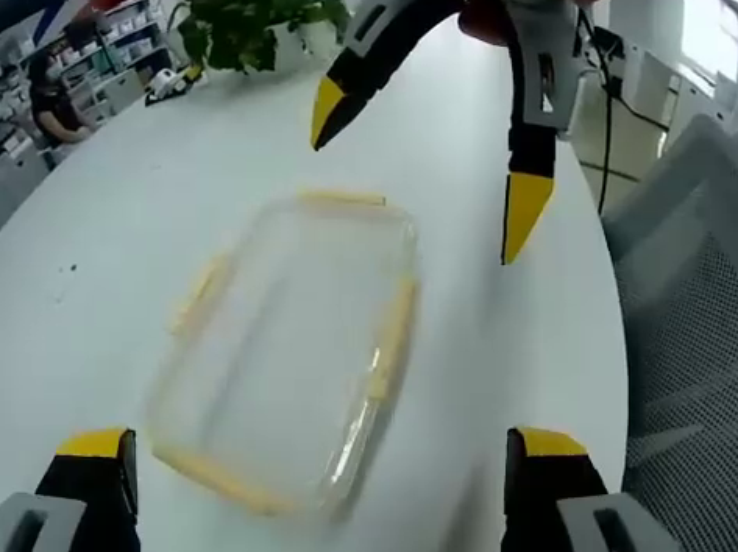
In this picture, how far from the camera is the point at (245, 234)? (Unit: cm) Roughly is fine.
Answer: approx. 30 centimetres
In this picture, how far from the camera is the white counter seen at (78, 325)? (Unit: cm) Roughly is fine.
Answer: approx. 25 centimetres
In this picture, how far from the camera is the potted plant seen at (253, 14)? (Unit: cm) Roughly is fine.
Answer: approx. 45 centimetres
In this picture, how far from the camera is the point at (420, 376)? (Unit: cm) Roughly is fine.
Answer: approx. 20 centimetres
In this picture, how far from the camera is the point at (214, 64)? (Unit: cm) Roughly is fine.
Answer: approx. 58 centimetres
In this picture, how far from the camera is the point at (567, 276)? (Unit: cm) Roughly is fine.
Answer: approx. 24 centimetres
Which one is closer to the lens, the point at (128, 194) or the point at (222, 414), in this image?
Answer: the point at (222, 414)
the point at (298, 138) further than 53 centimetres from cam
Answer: no
